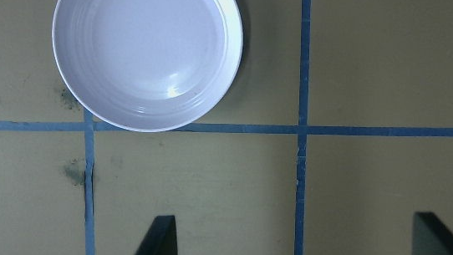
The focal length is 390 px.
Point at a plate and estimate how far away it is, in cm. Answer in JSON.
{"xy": [148, 26], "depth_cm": 42.4}
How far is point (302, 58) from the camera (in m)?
0.429
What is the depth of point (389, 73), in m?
0.430
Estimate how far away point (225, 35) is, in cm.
42.0
